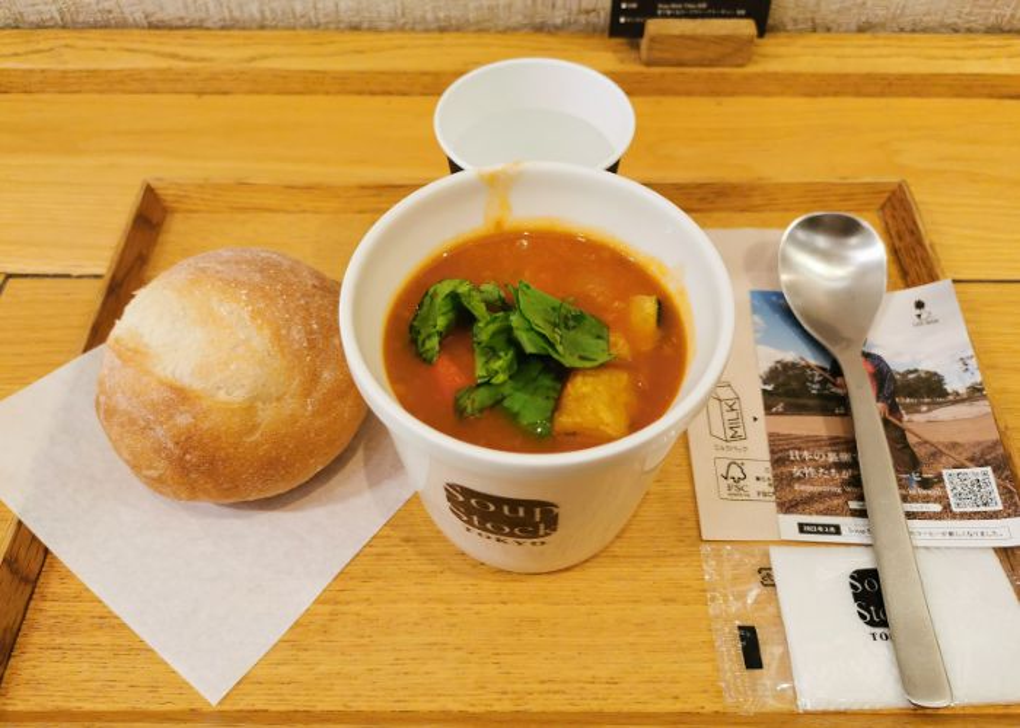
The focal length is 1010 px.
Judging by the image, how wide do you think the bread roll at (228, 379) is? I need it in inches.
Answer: 3.2 in
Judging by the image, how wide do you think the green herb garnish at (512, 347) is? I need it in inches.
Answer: 2.0 in
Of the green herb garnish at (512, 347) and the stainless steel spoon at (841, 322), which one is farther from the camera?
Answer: the stainless steel spoon
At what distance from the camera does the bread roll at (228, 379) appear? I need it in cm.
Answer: 29.9 cm
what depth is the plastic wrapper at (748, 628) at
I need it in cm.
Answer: 29.3 cm
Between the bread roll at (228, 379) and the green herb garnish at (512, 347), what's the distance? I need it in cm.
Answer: 8.9 cm
